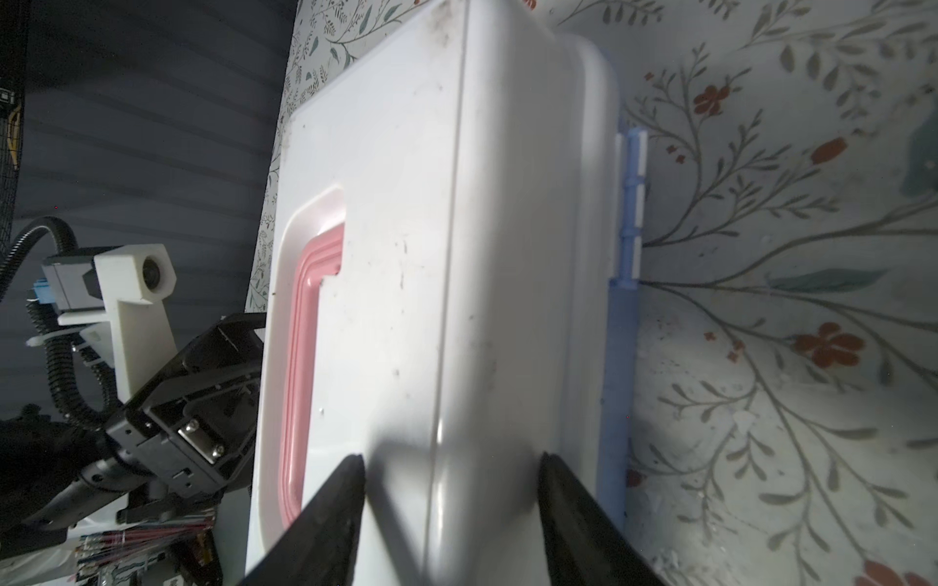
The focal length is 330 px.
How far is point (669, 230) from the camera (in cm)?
15.7
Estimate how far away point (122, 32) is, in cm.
45.8
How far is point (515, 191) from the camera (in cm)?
8.3
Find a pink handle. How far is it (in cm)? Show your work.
Location: (320, 259)
Edges: (279, 508), (323, 233)
Span in the image = √((323 - 279)² + (508 - 233)²) = 278 px
True span ≈ 12.3 cm
Depth = focal length × true span / span in the image = 330 × 12.3 / 278 = 14.6 cm
